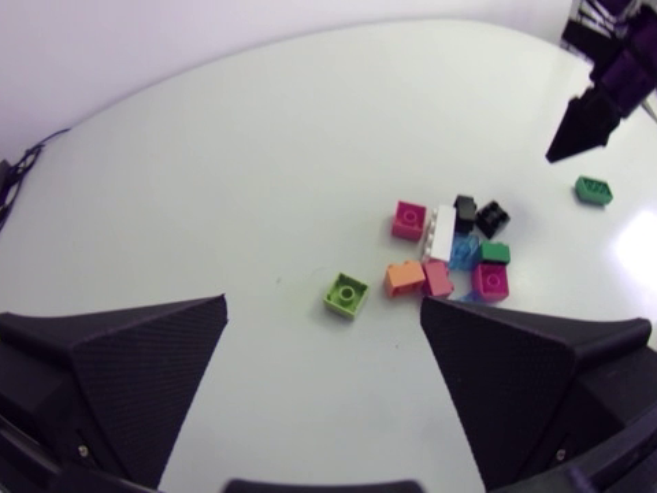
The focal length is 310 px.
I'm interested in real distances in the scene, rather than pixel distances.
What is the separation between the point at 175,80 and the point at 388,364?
665mm

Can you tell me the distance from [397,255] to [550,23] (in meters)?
1.307

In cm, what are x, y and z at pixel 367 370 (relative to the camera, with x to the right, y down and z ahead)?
(3.5, 11.0, 26.0)

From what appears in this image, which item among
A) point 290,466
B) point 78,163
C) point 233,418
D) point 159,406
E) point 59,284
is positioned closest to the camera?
point 159,406

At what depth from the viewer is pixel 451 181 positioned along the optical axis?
35.8cm

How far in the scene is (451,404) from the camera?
237mm

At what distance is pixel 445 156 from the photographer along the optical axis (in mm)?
379

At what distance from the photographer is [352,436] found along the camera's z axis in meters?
0.231

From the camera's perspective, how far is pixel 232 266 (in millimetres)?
319

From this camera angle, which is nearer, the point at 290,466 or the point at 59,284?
the point at 290,466

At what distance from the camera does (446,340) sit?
88mm

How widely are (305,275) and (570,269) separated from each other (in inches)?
12.19

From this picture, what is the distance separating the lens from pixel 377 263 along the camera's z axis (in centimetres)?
31.1

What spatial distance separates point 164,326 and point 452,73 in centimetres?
61.1

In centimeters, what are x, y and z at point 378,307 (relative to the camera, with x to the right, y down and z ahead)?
(4.7, 5.8, 28.8)

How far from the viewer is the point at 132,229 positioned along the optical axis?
0.351 m

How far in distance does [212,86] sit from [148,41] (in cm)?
20.3

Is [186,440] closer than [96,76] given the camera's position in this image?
Yes

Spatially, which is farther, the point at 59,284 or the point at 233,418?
the point at 59,284

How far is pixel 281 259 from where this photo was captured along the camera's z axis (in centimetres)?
32.0

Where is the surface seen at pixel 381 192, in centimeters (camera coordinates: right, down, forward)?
(6.2, -6.2, 35.5)

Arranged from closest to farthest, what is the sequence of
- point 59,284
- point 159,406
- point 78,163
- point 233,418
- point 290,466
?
point 159,406 → point 290,466 → point 233,418 → point 59,284 → point 78,163

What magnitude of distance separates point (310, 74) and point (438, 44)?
1.057 ft
